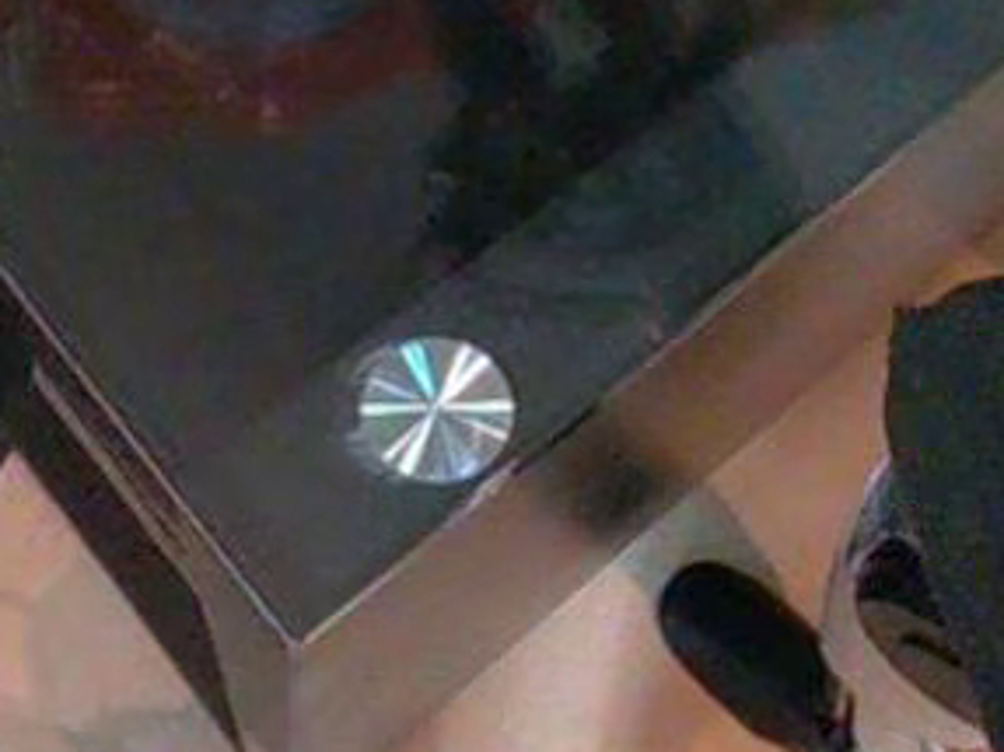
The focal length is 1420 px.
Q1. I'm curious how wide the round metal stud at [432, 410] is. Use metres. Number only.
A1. 0.030

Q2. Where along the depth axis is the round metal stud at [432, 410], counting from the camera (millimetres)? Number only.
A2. 271

